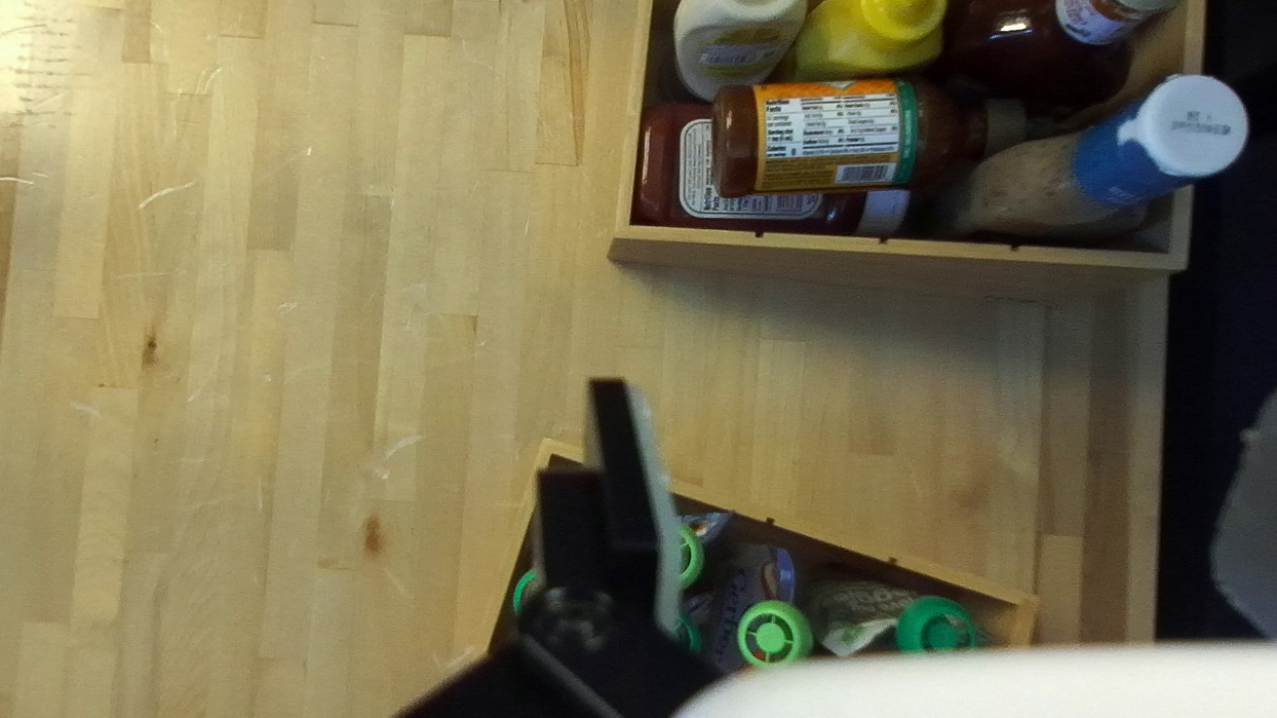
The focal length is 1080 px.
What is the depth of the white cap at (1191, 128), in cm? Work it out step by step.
Real size ≈ 4.3 cm
Edges: (1151, 93), (1231, 163)
Apparent size = √((1231 − 1151)² + (163 − 93)²) = 106 px
Distance = focal length × real size / apparent size = 1080 × 4.3 / 106 = 43.8 cm
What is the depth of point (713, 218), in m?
0.584
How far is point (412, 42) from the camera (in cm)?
65.2
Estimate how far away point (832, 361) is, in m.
0.639
